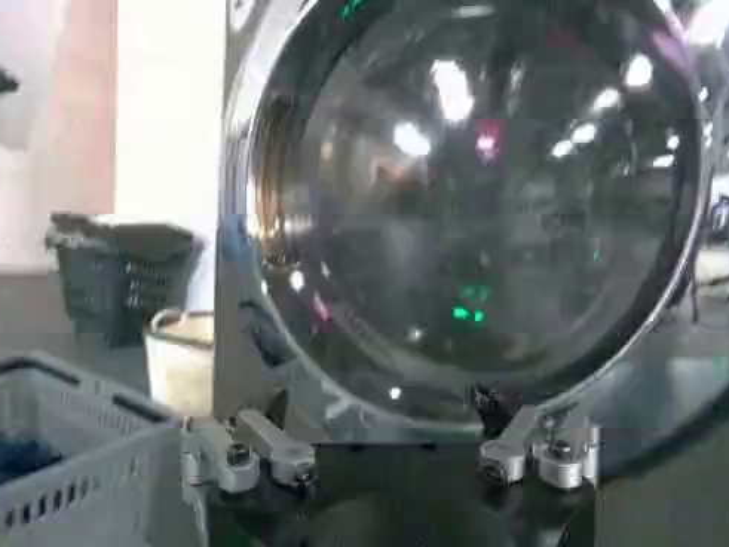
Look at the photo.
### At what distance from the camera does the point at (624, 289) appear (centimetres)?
The point at (624, 289) sits about 41.5cm away.

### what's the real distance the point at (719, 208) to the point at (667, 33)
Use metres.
Approximately 0.135m.

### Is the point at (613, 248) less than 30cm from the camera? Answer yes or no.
no

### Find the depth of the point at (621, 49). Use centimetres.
The camera is 38.7cm from the point at (621, 49).

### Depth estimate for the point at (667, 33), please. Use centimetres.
Close to 35.9cm.

